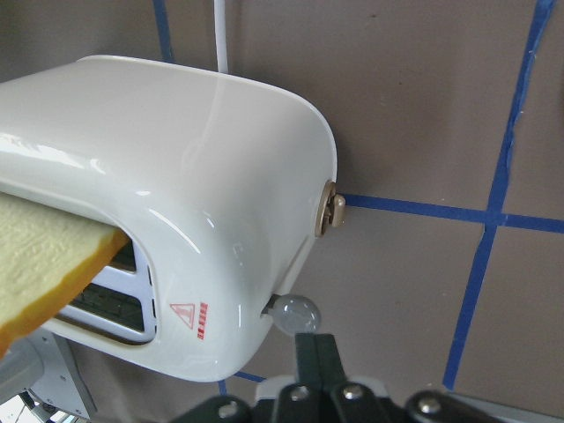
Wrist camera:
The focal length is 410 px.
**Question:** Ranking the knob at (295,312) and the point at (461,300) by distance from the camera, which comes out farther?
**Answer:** the point at (461,300)

